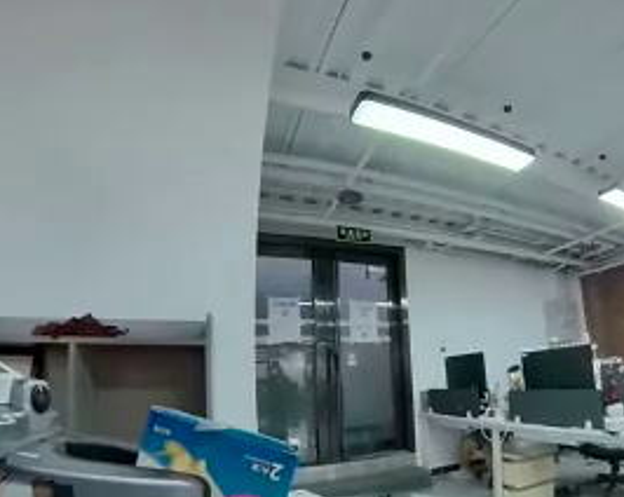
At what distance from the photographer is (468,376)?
2821mm

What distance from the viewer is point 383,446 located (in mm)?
3314

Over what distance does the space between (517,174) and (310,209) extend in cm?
196.5

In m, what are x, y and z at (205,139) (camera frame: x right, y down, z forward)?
(-0.282, -0.289, 0.956)

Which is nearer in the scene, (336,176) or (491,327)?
(336,176)

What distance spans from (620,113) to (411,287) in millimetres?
2696

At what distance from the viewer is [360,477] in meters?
3.039

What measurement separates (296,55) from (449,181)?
1781mm

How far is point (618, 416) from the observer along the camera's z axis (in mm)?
1406

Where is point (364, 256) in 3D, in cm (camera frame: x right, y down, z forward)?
(59.3, 8.4, 403.0)

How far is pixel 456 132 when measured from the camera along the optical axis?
6.031 ft

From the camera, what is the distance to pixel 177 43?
3.429ft

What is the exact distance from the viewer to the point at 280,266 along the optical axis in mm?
3823

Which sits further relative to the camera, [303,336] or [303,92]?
[303,336]

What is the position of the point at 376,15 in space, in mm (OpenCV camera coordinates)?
(284, -1214, 1724)

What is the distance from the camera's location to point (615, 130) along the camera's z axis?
2.126m

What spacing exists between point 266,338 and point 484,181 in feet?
8.504

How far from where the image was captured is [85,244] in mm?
791

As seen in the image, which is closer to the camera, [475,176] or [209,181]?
[209,181]

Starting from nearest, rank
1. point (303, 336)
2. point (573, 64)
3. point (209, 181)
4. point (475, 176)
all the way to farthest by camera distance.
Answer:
1. point (209, 181)
2. point (573, 64)
3. point (475, 176)
4. point (303, 336)

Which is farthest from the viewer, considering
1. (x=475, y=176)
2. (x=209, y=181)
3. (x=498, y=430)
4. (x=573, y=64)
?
(x=475, y=176)

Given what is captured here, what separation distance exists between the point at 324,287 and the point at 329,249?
17.07 inches

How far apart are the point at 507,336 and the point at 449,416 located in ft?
5.685
